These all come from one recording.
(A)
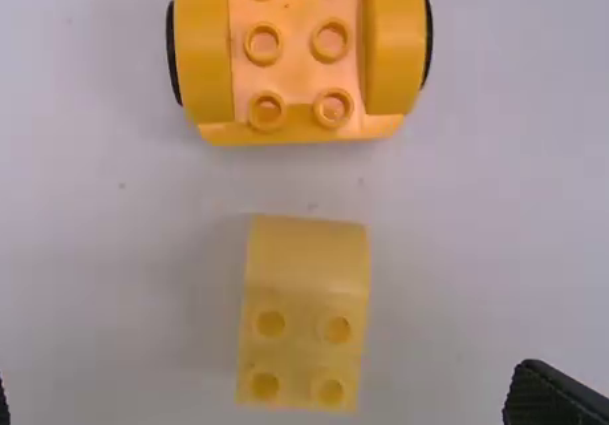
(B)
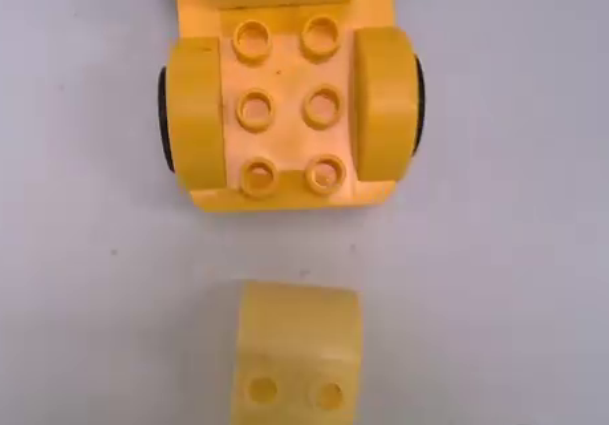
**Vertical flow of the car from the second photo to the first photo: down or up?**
Up

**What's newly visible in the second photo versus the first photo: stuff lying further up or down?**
Up

